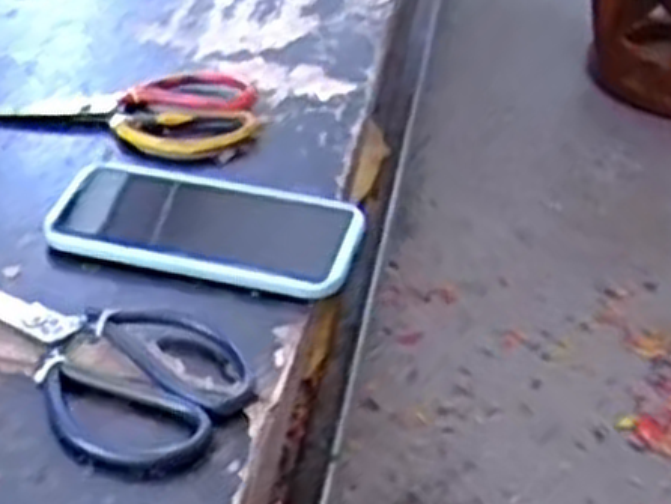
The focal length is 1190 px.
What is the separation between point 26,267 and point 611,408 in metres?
0.855

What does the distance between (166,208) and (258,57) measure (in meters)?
0.204

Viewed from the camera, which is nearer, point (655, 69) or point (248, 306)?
point (248, 306)

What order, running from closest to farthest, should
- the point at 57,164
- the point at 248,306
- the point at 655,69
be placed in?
the point at 248,306
the point at 57,164
the point at 655,69

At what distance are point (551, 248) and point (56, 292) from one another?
101.1 centimetres

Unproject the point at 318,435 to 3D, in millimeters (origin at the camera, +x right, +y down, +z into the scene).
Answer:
(-17, 164, 1071)

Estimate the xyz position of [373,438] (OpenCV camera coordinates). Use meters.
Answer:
(0.039, 0.199, 1.287)

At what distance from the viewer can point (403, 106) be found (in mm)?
1544

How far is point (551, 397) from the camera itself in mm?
1344

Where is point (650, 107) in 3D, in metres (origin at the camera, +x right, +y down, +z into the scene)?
(0.451, -0.209, 1.771)

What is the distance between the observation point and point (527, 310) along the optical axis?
1.448 m

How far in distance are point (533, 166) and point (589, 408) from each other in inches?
17.66

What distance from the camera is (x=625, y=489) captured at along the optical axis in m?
1.256

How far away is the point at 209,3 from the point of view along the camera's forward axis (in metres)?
0.897

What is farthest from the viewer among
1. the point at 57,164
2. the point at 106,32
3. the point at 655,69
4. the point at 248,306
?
the point at 655,69

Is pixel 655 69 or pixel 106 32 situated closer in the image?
pixel 106 32

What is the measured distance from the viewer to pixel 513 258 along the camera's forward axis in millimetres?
1526

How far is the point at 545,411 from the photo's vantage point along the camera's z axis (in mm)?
1329

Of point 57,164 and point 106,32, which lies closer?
point 57,164

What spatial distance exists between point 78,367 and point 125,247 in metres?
0.102

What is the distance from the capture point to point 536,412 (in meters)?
1.328

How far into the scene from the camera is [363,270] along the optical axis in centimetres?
121.6

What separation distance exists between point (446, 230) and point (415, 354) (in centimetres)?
22.2
